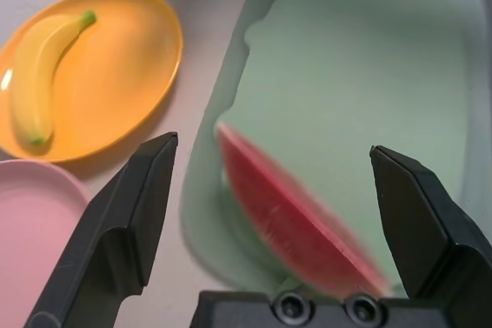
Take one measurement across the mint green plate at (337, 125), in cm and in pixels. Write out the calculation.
Real span ≈ 22.9 cm
Edges: (201, 125), (490, 125)
Apparent span = 490 - 201 = 289 px
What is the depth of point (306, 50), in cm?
31.5
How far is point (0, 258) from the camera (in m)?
0.28
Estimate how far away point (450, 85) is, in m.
0.27
